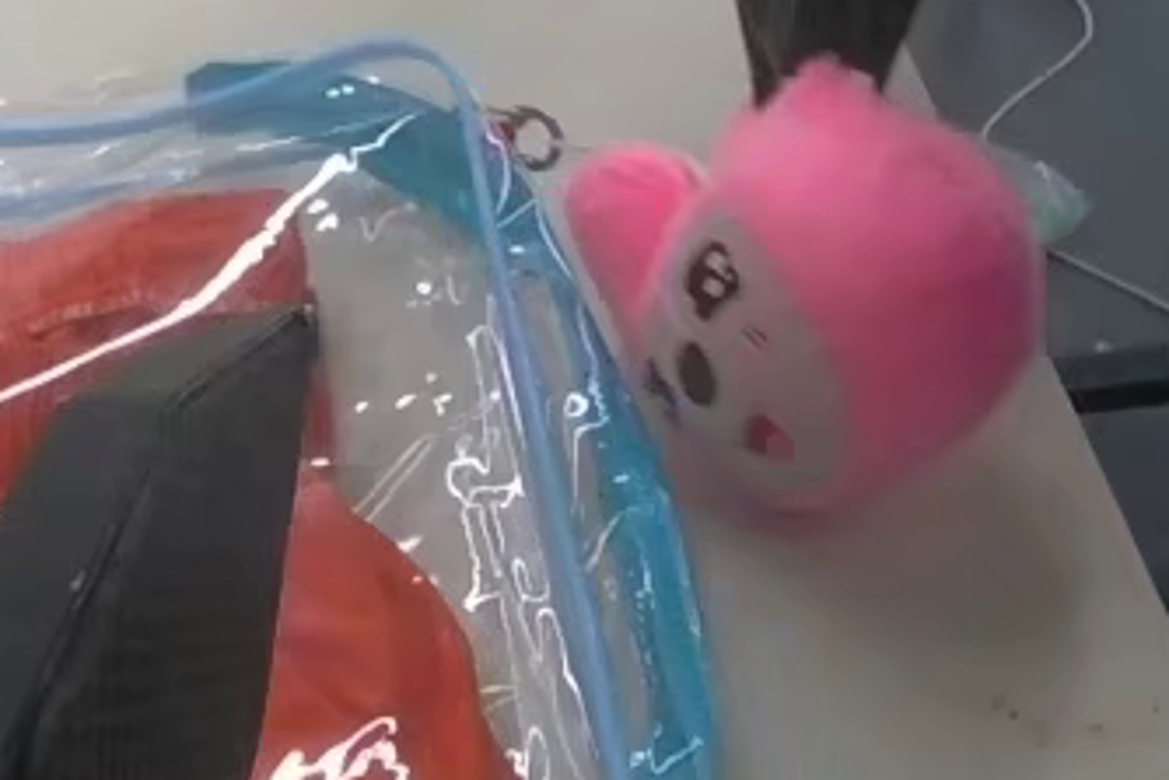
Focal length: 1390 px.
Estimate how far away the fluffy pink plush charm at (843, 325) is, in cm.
24.5
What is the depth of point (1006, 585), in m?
0.269
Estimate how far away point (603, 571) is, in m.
0.263
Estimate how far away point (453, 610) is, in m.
0.258
